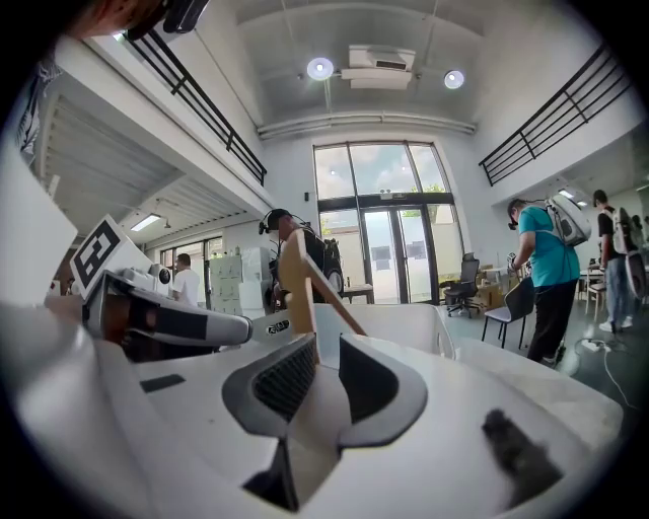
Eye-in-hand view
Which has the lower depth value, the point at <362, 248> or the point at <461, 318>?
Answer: The point at <461, 318>
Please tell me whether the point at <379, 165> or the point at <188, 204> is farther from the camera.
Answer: The point at <379, 165>
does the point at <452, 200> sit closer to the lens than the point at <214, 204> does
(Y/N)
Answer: N
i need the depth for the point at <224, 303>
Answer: 293 cm
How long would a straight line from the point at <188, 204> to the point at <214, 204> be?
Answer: 57 cm
